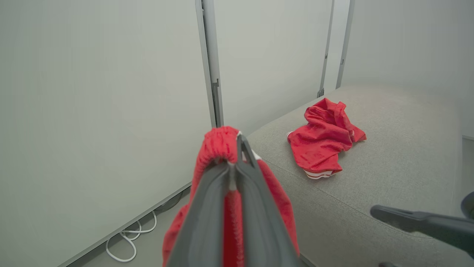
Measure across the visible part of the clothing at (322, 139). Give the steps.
True size ≈ 16.8 cm
Edges: (295, 159), (349, 121)
Apparent size = √((349 - 295)² + (159 - 121)²) = 66 px
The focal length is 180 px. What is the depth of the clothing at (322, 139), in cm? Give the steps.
Distance = focal length · true size / apparent size = 180 · 16.8 / 66 = 45.8 cm
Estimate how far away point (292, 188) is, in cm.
45.1
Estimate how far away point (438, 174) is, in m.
0.390
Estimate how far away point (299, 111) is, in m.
0.767
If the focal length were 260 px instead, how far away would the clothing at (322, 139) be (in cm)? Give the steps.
Distance = focal length · true size / apparent size = 260 · 16.8 / 66 = 66.2 cm
